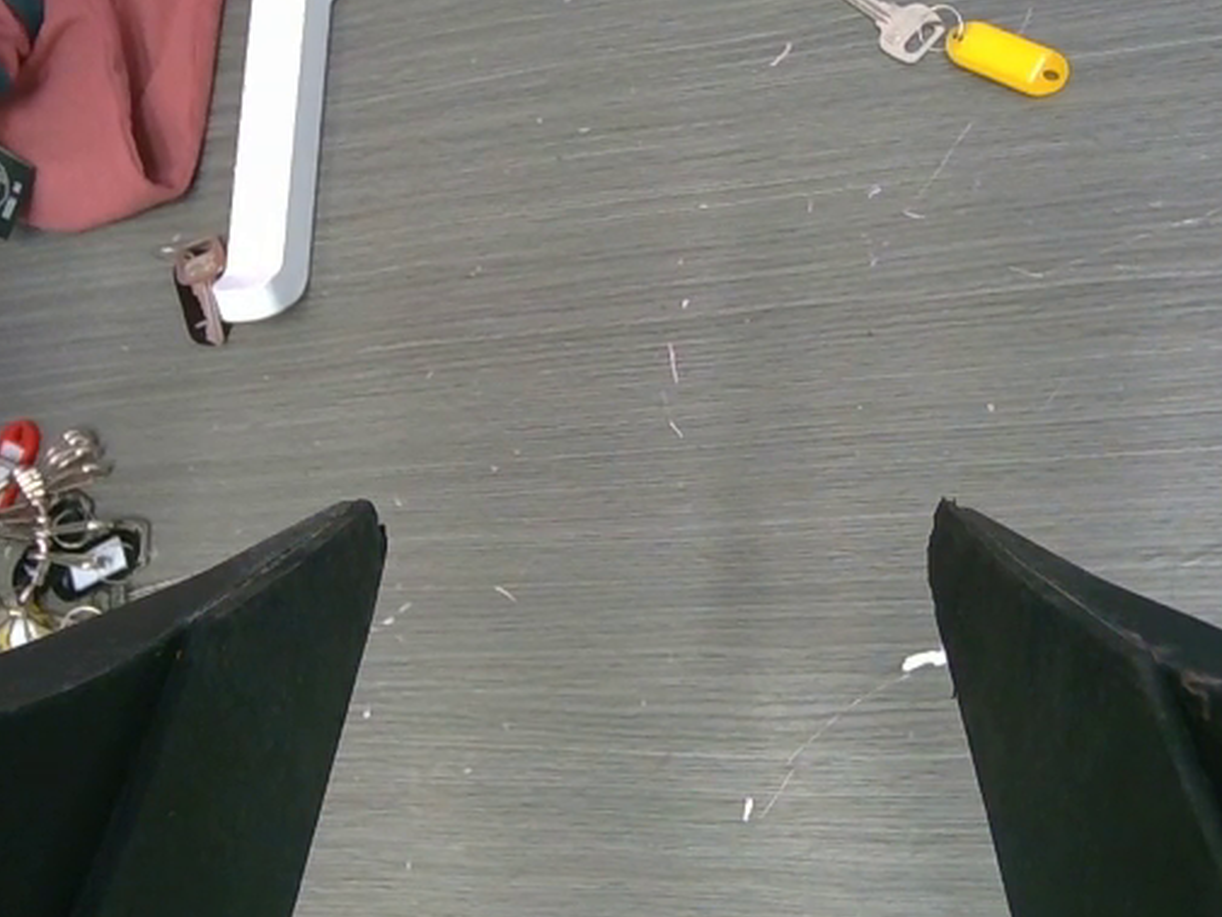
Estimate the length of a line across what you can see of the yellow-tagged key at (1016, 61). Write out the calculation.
Actual span ~ 4.8 cm
Edges: (948, 33), (1062, 81)
Span in pixels = sqrt((1062 - 948)**2 + (81 - 33)**2) = 124 px
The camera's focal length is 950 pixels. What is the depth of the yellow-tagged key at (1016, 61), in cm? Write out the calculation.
Distance from the camera = focal length * actual span / span in pixels = 950 * 4.8 / 124 = 36.8 cm
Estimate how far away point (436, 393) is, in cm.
40.4
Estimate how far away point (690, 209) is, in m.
0.392
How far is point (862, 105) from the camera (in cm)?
38.3
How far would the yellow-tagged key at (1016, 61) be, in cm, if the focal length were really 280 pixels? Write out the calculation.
Distance from the camera = focal length * actual span / span in pixels = 280 * 4.8 / 124 = 10.8 cm
